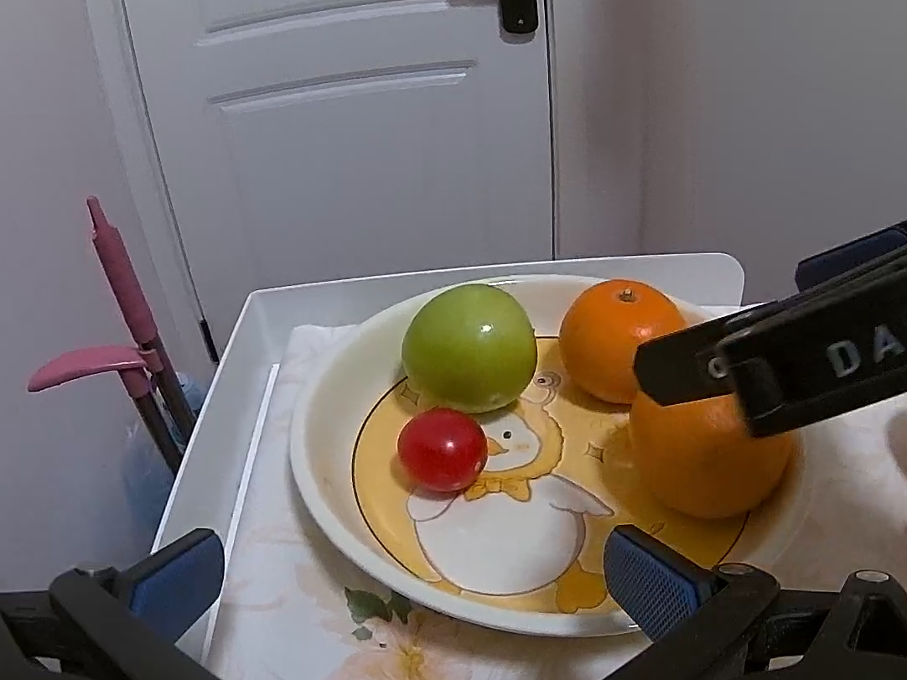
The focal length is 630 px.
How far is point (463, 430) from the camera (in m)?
0.224
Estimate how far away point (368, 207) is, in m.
1.166
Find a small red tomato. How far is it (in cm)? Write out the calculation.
Pixel: (442, 450)
Edge pixels: (403, 471), (483, 431)
Size in the image = sqrt((483 - 403)**2 + (471 - 431)**2) = 89 px
True size ~ 3.2 cm
Distance = focal length * true size / size in the image = 630 * 3.2 / 89 = 22.7 cm
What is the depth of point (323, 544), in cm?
21.7
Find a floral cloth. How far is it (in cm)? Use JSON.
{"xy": [306, 618], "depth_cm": 19.3}
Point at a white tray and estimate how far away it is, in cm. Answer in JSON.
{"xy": [222, 459], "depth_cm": 23.1}
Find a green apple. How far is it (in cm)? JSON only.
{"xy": [469, 350], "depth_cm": 24.0}
